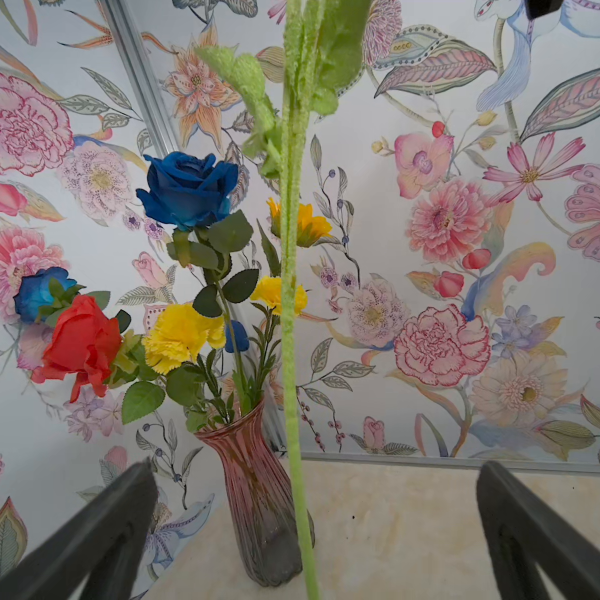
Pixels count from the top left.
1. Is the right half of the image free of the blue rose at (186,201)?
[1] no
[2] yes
2
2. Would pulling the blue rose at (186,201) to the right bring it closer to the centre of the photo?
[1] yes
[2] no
1
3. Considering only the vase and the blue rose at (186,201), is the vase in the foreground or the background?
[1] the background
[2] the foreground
1
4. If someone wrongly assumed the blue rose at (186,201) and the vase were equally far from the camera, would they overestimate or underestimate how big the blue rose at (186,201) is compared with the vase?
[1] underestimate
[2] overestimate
2
